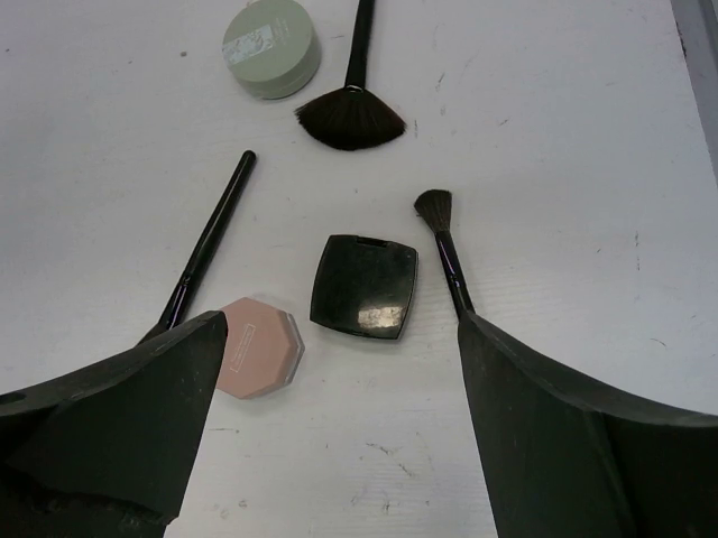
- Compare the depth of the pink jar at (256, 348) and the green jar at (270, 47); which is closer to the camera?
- The pink jar
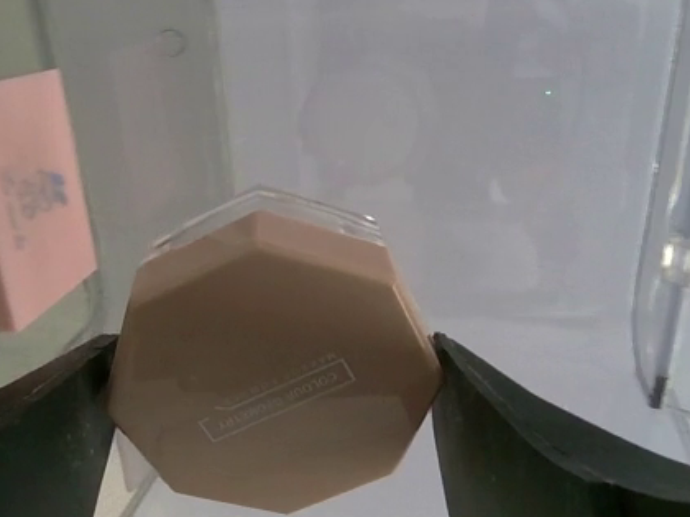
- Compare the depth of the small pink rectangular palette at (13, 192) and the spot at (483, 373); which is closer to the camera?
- The spot at (483, 373)
